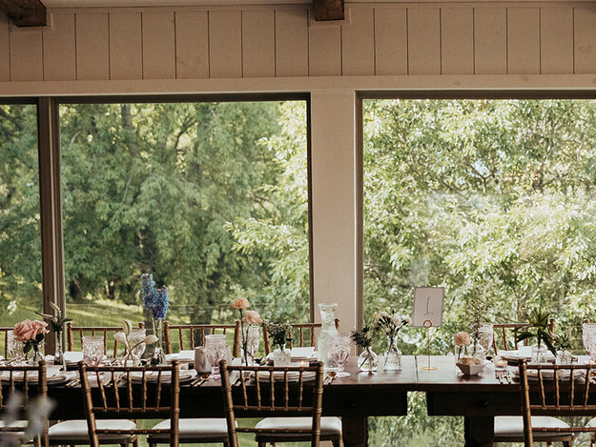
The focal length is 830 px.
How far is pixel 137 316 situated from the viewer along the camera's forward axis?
16.8ft

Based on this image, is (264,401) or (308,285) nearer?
(264,401)

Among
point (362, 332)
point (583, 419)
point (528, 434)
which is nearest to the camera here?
point (528, 434)

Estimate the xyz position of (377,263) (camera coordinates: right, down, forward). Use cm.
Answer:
(48, 24, 500)

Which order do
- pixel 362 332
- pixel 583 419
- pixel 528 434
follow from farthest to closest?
pixel 583 419 → pixel 362 332 → pixel 528 434

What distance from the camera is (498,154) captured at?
16.1 ft

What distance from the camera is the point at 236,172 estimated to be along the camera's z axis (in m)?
5.12

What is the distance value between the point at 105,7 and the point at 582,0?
2758 mm

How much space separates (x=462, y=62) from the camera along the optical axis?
4827mm

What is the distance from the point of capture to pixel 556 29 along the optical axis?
15.6 ft

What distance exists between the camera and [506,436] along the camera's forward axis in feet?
12.3

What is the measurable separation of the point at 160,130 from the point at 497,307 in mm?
2280

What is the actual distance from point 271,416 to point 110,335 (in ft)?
6.42

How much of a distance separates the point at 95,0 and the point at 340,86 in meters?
1.48

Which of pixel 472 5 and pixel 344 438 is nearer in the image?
pixel 344 438

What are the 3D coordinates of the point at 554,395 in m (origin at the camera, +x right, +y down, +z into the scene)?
(1.03, 0.69, 3.24)

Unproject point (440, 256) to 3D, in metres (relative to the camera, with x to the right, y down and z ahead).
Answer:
(0.85, 0.20, 4.96)

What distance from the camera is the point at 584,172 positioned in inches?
190

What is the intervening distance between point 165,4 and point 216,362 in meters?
2.30

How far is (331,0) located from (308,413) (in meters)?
2.42

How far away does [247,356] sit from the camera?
3.99m

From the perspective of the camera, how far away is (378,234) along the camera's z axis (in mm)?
5003

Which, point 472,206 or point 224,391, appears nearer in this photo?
point 224,391
